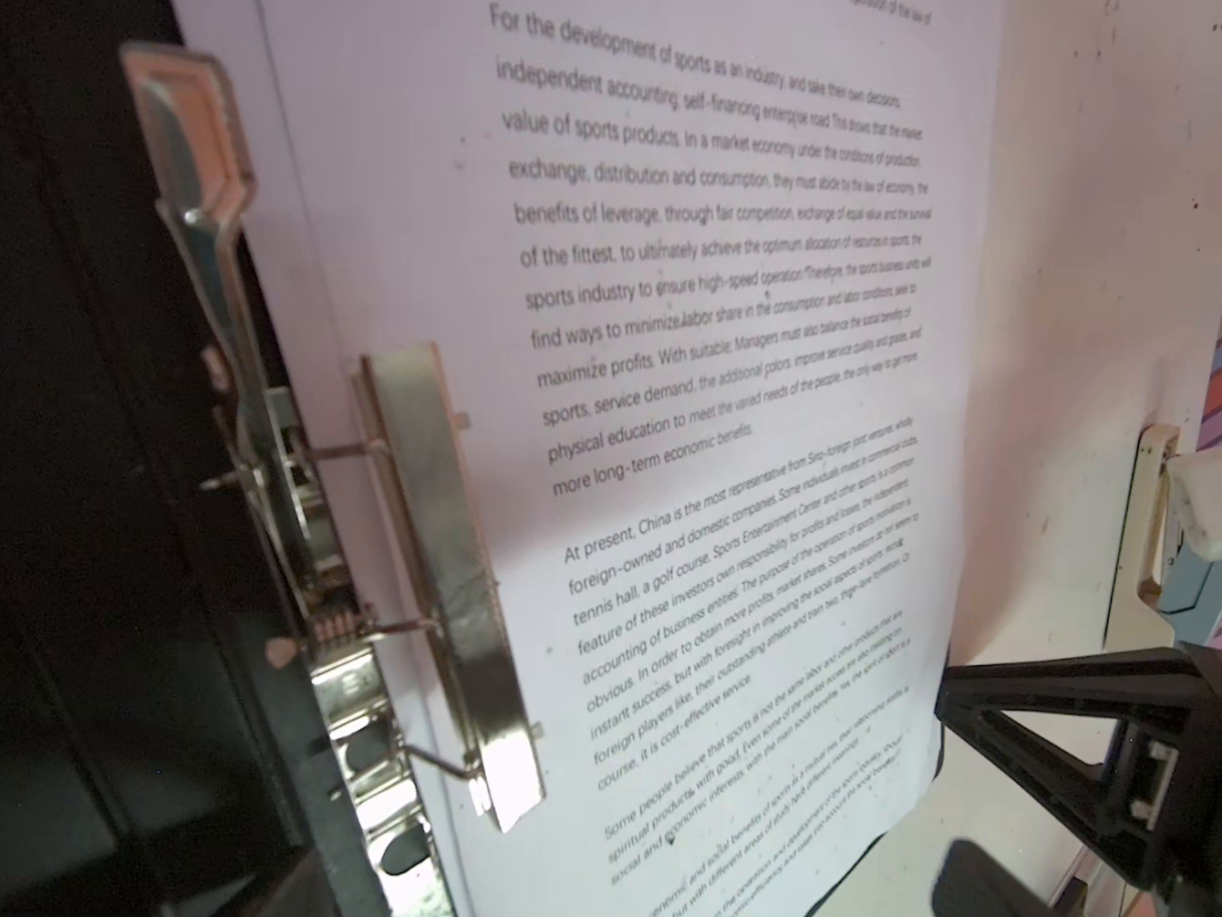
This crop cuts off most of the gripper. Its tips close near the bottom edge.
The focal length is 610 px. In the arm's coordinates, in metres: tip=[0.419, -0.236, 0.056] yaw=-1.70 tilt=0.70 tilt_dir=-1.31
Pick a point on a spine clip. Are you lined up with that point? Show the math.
Spine clip: pixel (445, 568)
Going straight down, the gripper lands at: (519, 796)
Error right in the image ≈ -0.013 m
Error up in the image ≈ 0.045 m
Image right, in the arm's axes = (cos(yaw), sin(yaw)) = (cos(-1.70), sin(-1.70)) = (-0.129, -0.992)
Image up, in the arm's axes = (-sin(yaw), cos(yaw)) = (0.992, -0.129)
Move = error right * image right + error up * image up = -0.013 * (-0.129, -0.992) + 0.045 * (0.992, -0.129) = (0.046, 0.007) m
New position = tip + move = (0.419, -0.236) + (0.046, 0.007) = (0.465, -0.229) m
Length of the move = sqrt(0.046^2 + 0.007^2) = 0.047 m
Lined up (within 0.02 m)? 0.047 >= 0.02, so no
